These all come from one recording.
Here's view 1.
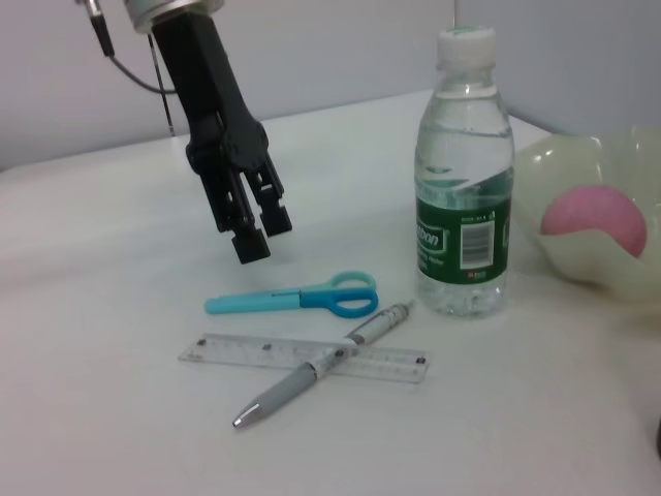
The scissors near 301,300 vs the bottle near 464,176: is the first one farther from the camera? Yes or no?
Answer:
Yes
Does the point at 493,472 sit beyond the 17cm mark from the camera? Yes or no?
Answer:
Yes
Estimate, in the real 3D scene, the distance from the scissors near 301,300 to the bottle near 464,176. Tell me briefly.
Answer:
Close to 15.0cm.
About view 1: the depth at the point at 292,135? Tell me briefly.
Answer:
The depth is 78.2cm.
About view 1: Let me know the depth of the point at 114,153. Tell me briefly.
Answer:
77.3cm.
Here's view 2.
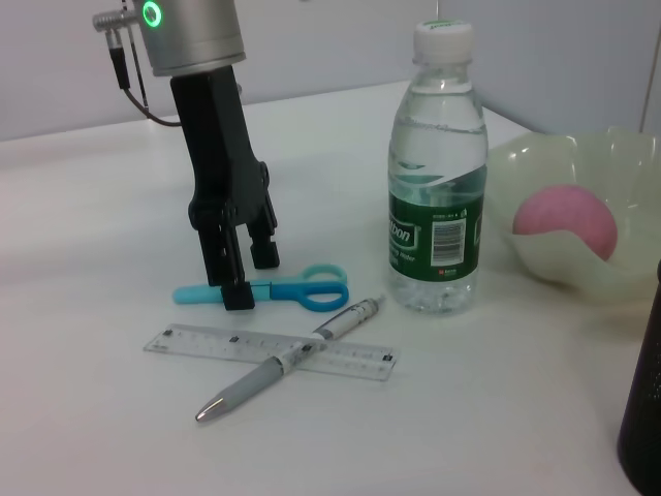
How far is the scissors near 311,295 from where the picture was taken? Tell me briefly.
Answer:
About 44.4cm.
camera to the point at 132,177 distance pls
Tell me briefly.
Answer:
The camera is 64.1cm from the point at 132,177.
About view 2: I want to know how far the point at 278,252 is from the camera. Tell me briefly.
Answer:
Looks like 49.8cm.
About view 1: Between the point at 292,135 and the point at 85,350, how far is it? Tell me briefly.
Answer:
About 43.2cm apart.
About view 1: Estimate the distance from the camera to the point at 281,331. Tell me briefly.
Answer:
Around 42.3cm.
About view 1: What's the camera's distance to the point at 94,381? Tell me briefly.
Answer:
The depth is 39.2cm.
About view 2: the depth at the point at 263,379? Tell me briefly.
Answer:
Roughly 36.1cm.
